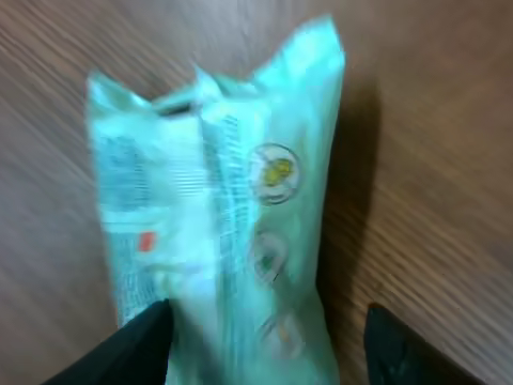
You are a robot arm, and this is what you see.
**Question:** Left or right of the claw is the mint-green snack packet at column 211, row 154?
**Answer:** Left.

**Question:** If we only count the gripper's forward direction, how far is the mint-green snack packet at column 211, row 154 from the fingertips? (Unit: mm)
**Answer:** 8 millimetres.

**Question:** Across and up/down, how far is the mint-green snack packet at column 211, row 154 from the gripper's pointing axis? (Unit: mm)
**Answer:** Left by 14 millimetres; up by 44 millimetres.

